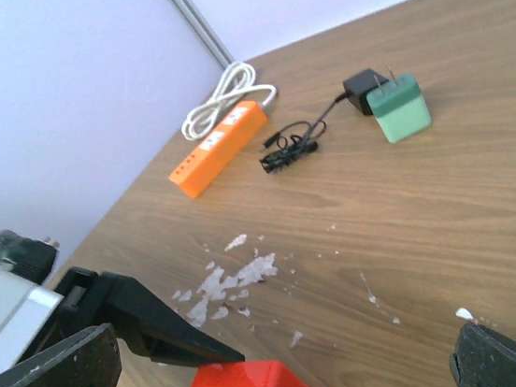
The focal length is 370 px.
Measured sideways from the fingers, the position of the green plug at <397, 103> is 9.2 cm to the right.
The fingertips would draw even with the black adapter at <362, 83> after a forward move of 32.7 cm.
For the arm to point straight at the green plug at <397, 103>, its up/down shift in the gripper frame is 2.6 cm up.
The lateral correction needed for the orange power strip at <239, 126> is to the left.
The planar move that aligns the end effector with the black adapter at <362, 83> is 7.8 cm to the right and 3.3 cm up.
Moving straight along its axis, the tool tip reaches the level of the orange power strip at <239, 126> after 43.5 cm.
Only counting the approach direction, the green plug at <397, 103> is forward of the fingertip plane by 24.3 cm.
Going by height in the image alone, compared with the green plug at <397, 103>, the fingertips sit lower.
